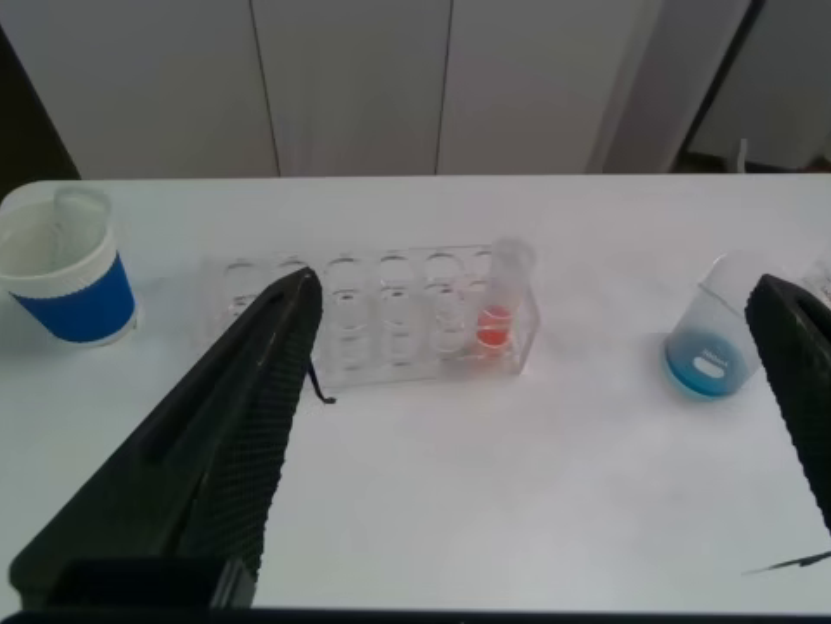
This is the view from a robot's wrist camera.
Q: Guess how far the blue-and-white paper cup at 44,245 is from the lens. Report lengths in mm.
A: 372
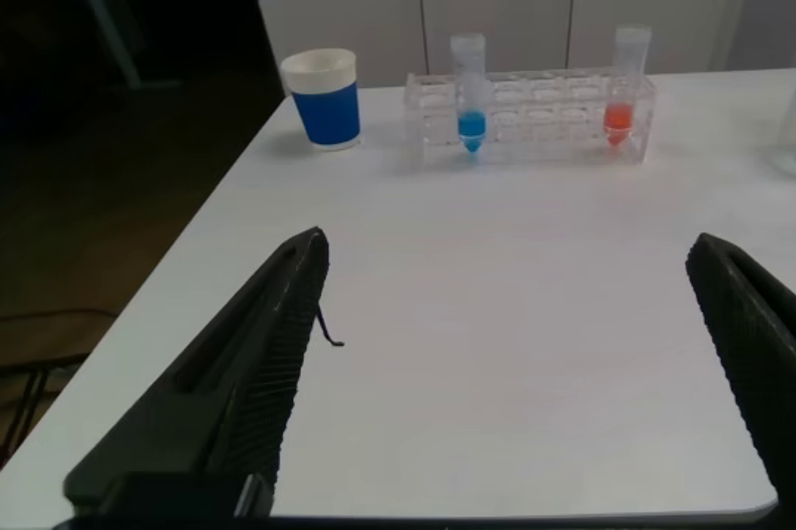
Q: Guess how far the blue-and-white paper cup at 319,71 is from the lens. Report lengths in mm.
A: 471
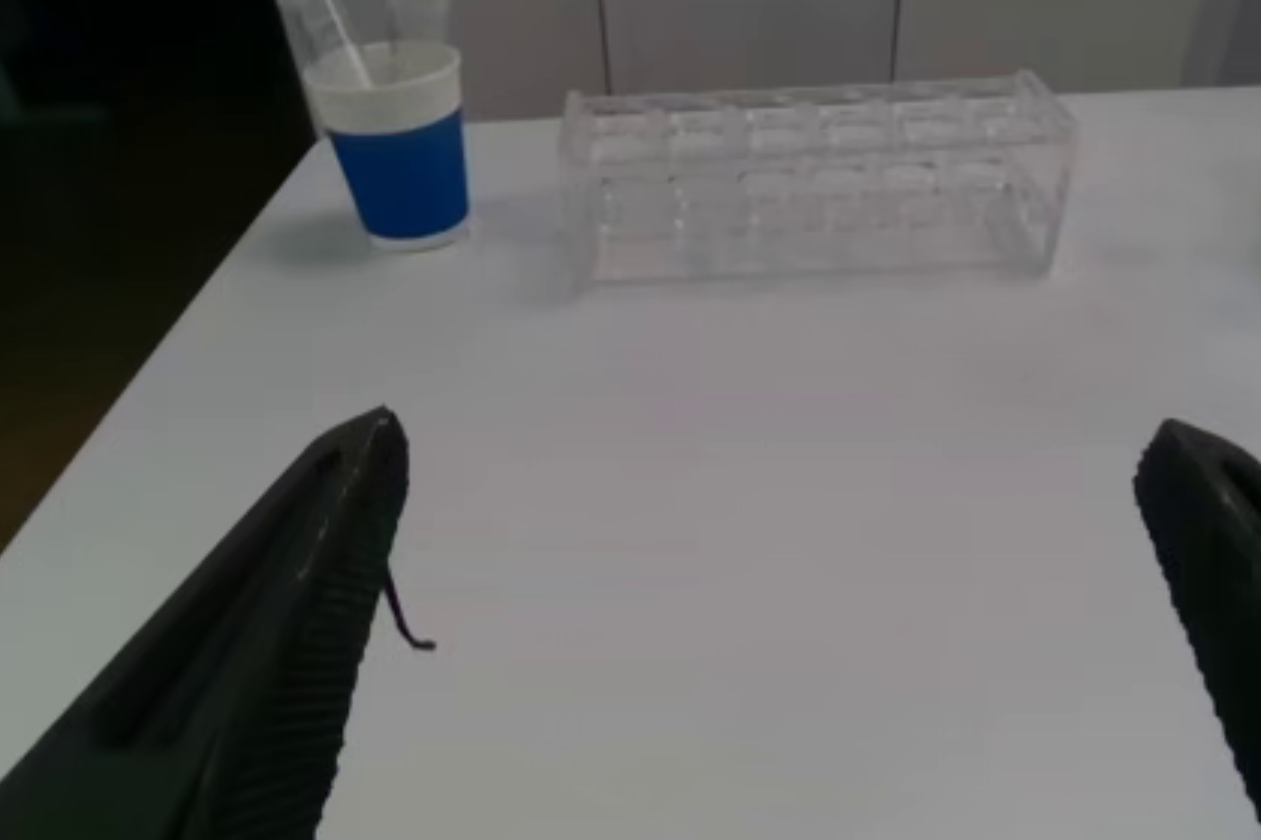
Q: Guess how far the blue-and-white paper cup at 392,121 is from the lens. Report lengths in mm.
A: 481
